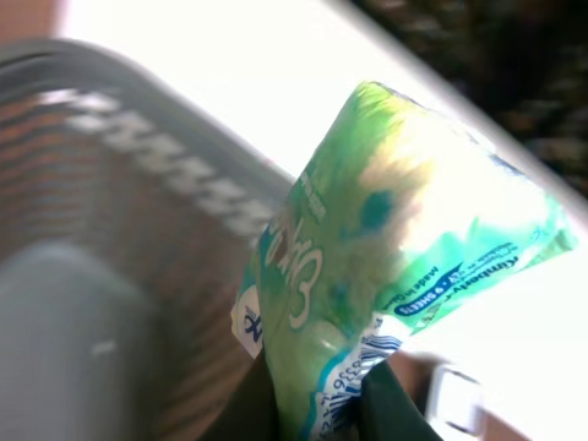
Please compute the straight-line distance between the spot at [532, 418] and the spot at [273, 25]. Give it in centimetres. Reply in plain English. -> The spot at [532, 418] and the spot at [273, 25] sit about 81.4cm from each other.
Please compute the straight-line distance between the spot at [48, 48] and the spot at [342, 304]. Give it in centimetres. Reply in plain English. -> The spot at [48, 48] and the spot at [342, 304] sit about 36.2cm from each other.
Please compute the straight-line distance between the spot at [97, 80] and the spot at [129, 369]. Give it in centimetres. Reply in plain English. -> The spot at [97, 80] and the spot at [129, 369] sit about 30.6cm from each other.
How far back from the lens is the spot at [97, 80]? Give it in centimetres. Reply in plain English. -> The range from the camera to the spot at [97, 80] is 33.9cm.
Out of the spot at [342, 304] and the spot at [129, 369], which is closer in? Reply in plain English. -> Between the spot at [342, 304] and the spot at [129, 369], the one closer to the camera is the spot at [342, 304].
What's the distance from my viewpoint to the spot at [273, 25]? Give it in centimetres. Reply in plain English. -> In this image, the depth of the spot at [273, 25] is roughly 44.9cm.
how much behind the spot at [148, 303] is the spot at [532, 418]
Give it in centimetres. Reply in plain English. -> The spot at [532, 418] is more remote from the camera than the spot at [148, 303] by 25.2cm.
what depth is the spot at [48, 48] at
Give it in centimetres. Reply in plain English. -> The spot at [48, 48] lies at roughly 32.4cm from the camera.
